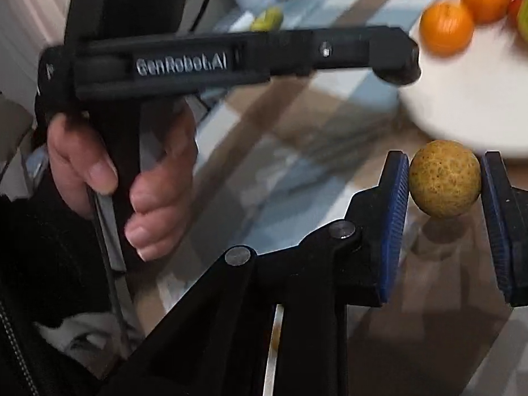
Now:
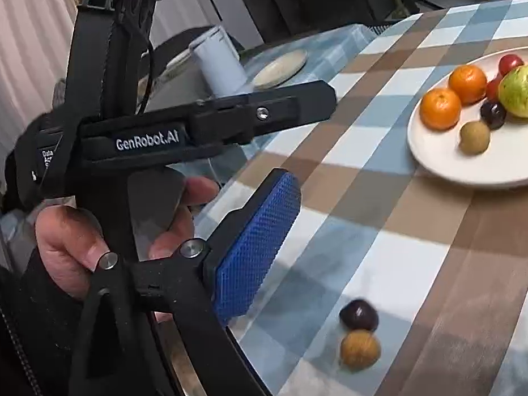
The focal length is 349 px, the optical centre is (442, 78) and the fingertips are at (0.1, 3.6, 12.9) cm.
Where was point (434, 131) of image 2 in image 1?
[435, 57]
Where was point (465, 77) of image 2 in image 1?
out of view
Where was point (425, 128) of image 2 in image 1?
[425, 52]
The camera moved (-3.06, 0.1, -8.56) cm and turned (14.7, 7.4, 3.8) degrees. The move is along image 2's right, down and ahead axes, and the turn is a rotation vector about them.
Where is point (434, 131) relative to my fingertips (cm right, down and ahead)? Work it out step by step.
Same point in image 1: (435, 57)
Lens distortion: small
With the camera's turn undone = (435, 57) rotated by (-14.7, -7.4, -3.8) degrees = (390, 150)
Disparity in x = 390 − 434 = -44 px
Pixels from centre = 390 − 442 = -52 px
Depth = (focal length × move right − pixels from centre × move ahead) ÷ disparity = (349 × (-3.06) − (-52) × (-8.56)) ÷ (-44) = (-1067.94 − 445.12) ÷ (-44) = -1513.06 ÷ (-44) = 34.4 cm
Right of the camera = (x − centre x) × depth ÷ focal length = (434 − 442) × 34.4 ÷ 349 = -0.8 cm
Down from the camera = (y − centre y) × depth ÷ focal length = (131 − 78) × 34.4 ÷ 349 = 5.2 cm
From the fingertips = (right, down, depth) − fingertips = (-0.8, 5.2, 34.4) − (0.1, 3.6, 12.9) = (-0.9, 1.6, 21.5) cm
Would the fingertips close on that exact spot? no
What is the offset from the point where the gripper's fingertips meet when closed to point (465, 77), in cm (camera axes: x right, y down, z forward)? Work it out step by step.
Same point in image 1: out of view, so can't triangulate
Depth ≈ 36.6 cm
Right of the camera = (x − centre x) × depth ÷ focal length = (465 − 442) × 36.6 ÷ 349 = 2.4 cm
Down from the camera = (y − centre y) × depth ÷ focal length = (77 − 78) × 36.6 ÷ 349 = -0.1 cm
From the fingertips = (right, down, depth) − fingertips = (2.4, -0.1, 36.6) − (0.1, 3.6, 12.9) = (2.3, -3.7, 23.7) cm
Would the fingertips close on that exact spot? no
